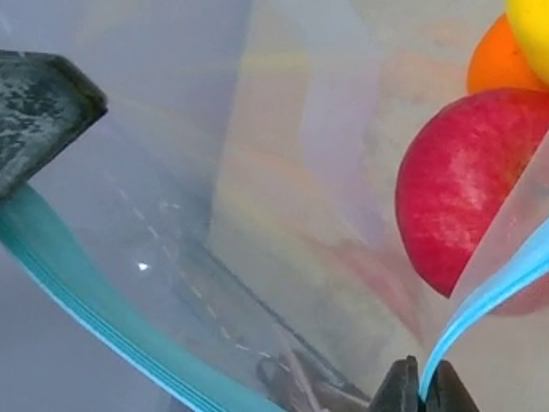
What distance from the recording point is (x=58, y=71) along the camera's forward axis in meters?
0.14

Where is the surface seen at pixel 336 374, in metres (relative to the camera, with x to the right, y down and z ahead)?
(0.046, 0.124, 0.510)

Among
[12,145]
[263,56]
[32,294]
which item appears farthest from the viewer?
[32,294]

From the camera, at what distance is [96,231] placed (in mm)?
638

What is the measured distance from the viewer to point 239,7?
62.1 cm

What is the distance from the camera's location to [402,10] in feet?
1.47

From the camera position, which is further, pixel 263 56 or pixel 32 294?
pixel 32 294

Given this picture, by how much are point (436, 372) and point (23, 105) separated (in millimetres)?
91

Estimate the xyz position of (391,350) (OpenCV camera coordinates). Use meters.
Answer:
(0.078, 0.097, 0.459)

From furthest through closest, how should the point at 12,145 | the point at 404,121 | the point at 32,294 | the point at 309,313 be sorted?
the point at 32,294 → the point at 309,313 → the point at 404,121 → the point at 12,145

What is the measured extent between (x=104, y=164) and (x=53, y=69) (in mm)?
489

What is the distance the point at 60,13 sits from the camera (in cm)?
56.0

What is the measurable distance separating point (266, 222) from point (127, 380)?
255 millimetres

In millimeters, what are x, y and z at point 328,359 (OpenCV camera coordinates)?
(41, 115, 518)

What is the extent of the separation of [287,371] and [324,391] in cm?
4.4

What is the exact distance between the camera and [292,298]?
0.56m

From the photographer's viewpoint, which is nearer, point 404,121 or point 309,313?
point 404,121

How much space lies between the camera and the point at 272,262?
57.8 centimetres

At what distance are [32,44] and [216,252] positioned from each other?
0.724ft

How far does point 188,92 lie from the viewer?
629 millimetres

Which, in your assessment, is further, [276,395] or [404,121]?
[276,395]

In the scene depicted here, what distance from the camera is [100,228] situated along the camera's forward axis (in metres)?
0.64

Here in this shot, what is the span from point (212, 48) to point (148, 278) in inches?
8.41
